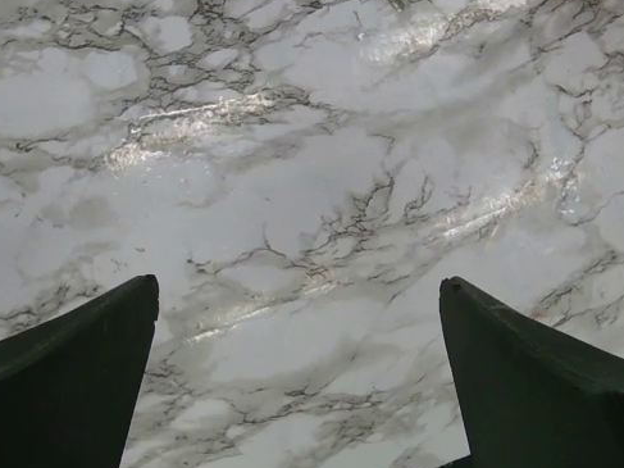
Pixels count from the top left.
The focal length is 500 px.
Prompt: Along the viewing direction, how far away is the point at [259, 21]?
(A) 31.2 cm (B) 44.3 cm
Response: A

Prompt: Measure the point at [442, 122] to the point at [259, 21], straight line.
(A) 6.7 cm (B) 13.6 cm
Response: B

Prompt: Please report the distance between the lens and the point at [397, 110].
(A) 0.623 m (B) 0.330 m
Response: B

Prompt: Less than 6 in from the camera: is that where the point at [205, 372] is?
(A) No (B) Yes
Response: A

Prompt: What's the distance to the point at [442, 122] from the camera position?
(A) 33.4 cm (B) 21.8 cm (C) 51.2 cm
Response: A

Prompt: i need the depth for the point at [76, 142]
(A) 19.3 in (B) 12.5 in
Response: B

